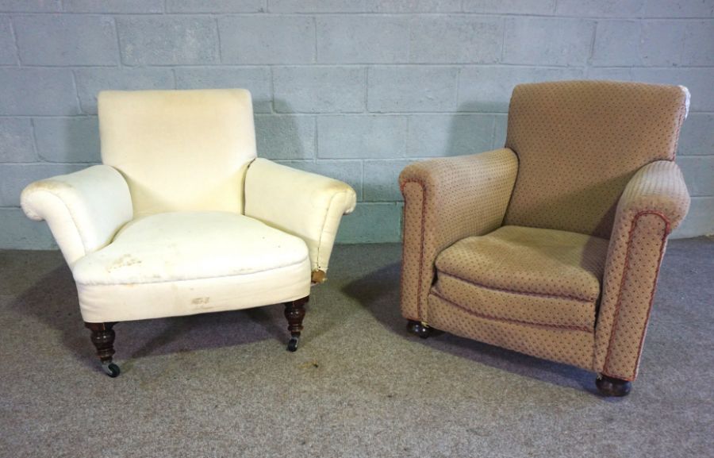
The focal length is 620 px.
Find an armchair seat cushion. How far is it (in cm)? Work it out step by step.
Pixel: (192, 268)
Opposite edges: (75, 280), (306, 256)
Span in pixels = √((306 - 75)² + (280 - 256)²) = 232 px
Physical span ≈ 54.3 cm
Depth = focal length × physical span / span in pixels = 620 × 54.3 / 232 = 145.1 cm
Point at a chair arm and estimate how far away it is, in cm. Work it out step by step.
Pixel: (636, 265)
Opposite edges: (609, 375), (662, 160)
Span in pixels = √((662 - 609)² + (375 - 160)²) = 221 px
Physical span ≈ 47.5 cm
Depth = focal length × physical span / span in pixels = 620 × 47.5 / 221 = 133.3 cm
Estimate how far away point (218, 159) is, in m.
1.833
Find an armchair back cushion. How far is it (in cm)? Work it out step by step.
Pixel: (586, 148)
Opposite edges: (504, 222), (683, 87)
Span in pixels = √((683 - 504)² + (222 - 87)²) = 224 px
Physical span ≈ 62.7 cm
Depth = focal length × physical span / span in pixels = 620 × 62.7 / 224 = 173.5 cm
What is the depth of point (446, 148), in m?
2.356
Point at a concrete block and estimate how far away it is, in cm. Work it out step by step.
Pixel: (501, 84)
Opposite edges: (458, 94), (581, 70)
Span in pixels = √((581 - 458)² + (94 - 70)²) = 125 px
Physical span ≈ 45.9 cm
Depth = focal length × physical span / span in pixels = 620 × 45.9 / 125 = 227.7 cm
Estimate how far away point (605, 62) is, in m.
2.288
